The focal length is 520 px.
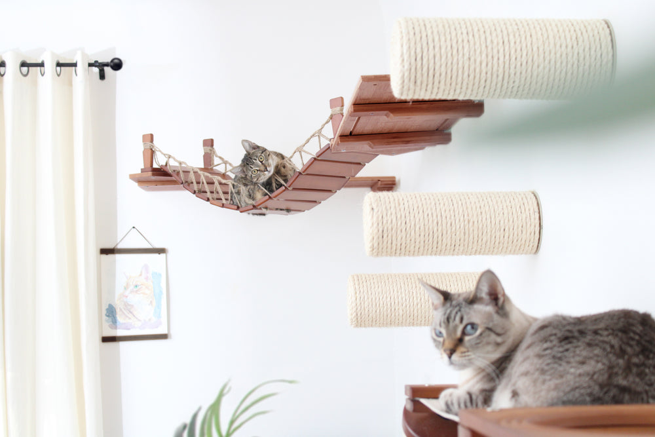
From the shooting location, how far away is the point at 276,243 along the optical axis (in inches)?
89.4

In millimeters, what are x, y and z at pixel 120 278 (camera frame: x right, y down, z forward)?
(-868, 250, 2189)

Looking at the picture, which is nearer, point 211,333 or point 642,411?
point 642,411

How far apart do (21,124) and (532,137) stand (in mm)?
1925

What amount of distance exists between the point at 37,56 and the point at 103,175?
56 centimetres

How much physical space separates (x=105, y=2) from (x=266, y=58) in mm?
725

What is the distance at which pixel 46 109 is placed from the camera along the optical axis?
2.05m

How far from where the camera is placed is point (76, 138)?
2084 mm

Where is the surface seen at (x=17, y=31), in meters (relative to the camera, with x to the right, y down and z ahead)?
(-1.29, -0.78, 2.17)

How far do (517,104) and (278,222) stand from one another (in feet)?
4.47

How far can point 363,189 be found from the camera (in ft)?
7.62

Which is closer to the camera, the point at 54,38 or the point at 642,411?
the point at 642,411

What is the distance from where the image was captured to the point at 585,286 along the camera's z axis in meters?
0.86

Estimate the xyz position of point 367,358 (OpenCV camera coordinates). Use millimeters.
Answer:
(174, 615, 2289)

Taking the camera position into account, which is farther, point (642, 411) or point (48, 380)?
point (48, 380)

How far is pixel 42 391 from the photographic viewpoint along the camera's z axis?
202cm

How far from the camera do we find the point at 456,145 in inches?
58.8

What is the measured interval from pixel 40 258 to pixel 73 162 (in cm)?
41

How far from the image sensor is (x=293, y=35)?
230 centimetres

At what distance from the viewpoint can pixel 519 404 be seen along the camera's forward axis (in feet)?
1.79

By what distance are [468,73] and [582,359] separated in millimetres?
382
